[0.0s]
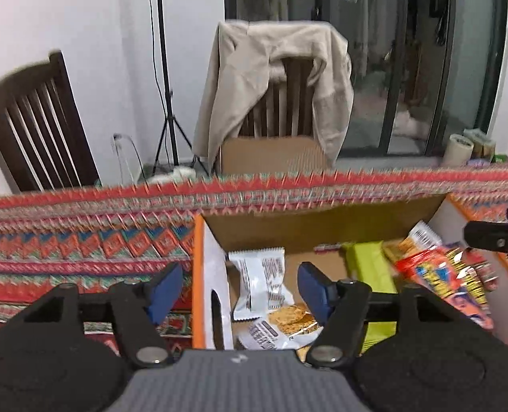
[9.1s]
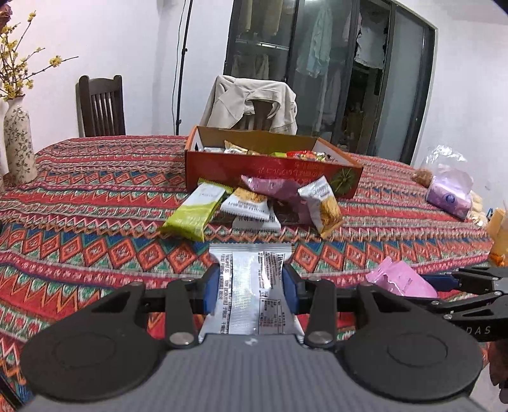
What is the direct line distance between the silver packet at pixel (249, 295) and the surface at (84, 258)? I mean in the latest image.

21.0 centimeters

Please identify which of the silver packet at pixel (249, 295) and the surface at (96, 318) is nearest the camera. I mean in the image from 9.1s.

the surface at (96, 318)

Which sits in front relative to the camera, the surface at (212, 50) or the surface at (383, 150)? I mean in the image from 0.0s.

the surface at (212, 50)

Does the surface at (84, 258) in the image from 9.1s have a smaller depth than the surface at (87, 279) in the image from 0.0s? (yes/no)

yes

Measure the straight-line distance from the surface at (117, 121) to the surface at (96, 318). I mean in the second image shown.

125.5 centimeters

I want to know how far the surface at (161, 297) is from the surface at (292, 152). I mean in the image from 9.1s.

50.9 centimeters

